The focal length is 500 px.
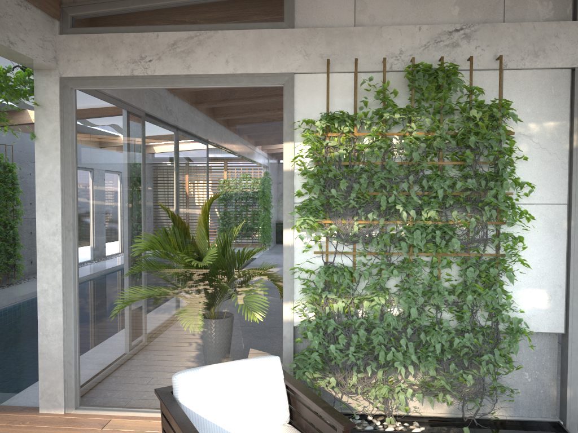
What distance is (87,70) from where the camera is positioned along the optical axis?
385 centimetres

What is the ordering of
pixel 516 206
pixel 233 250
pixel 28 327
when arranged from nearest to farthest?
pixel 516 206
pixel 233 250
pixel 28 327

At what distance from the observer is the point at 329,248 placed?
12.4 feet

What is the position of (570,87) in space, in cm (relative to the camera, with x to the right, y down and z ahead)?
(201, -92, 357)

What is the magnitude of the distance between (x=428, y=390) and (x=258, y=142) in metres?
2.20

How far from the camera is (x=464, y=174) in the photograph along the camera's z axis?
3.49 metres

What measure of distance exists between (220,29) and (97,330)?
2.53 meters

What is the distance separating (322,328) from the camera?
367 centimetres

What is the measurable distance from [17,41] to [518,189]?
365 centimetres

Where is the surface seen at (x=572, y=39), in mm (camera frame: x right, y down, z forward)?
(1994, -1246, 3526)

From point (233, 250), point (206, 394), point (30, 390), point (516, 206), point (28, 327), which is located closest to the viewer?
point (206, 394)

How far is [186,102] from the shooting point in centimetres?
384

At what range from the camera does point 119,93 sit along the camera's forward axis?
3.89 metres

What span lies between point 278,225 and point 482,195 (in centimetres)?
149

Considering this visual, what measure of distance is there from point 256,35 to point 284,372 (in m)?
2.41

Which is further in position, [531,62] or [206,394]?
[531,62]

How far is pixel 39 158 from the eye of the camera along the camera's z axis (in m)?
3.91

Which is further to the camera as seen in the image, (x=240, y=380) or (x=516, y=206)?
(x=516, y=206)

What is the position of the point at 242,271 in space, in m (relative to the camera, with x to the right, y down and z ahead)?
(-0.35, 0.42, 3.86)

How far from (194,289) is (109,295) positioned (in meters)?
0.69

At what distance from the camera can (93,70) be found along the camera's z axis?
3841 millimetres

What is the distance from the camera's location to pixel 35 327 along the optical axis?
6.94 metres
